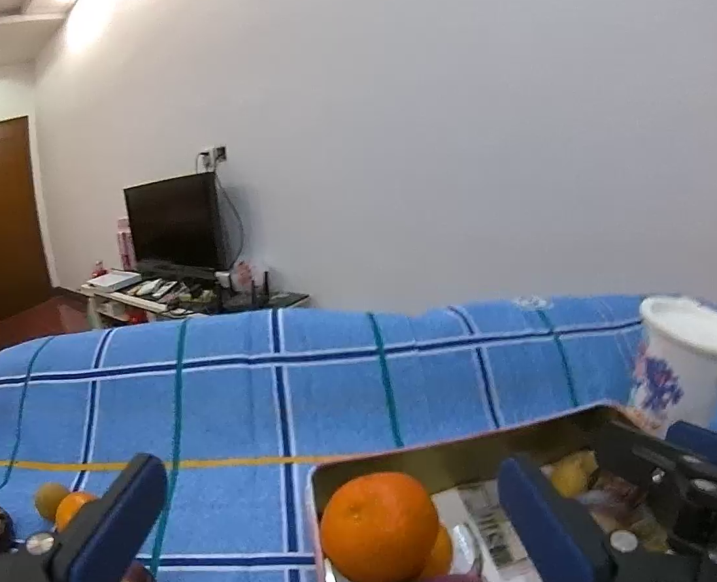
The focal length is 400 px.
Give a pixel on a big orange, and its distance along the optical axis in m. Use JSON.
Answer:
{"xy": [378, 528], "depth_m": 0.125}

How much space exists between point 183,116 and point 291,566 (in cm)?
205.9

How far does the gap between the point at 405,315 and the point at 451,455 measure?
14.8 cm

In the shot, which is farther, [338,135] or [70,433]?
[338,135]

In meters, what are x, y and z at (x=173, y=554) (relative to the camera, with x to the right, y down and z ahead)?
(-0.101, 0.142, 0.166)

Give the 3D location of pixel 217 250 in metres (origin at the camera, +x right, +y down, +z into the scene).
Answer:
(-0.607, -0.187, 1.667)

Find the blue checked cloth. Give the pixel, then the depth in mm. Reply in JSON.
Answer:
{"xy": [225, 407], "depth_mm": 269}

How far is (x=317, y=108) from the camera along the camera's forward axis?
4.508ft

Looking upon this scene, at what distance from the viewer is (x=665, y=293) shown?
36.26 inches

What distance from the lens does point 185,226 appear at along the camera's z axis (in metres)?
1.72

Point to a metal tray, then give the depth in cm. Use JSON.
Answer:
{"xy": [446, 460], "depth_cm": 20.0}

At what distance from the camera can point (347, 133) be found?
1343 millimetres

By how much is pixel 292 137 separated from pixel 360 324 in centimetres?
133.2

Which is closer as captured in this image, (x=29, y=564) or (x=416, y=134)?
(x=29, y=564)

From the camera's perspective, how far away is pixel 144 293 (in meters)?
1.76

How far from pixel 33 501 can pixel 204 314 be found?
4.300 ft

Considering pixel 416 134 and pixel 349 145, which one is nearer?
pixel 416 134

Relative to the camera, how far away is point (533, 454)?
0.22 metres

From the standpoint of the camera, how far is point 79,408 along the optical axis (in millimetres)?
253

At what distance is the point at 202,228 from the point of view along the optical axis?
167.4 cm
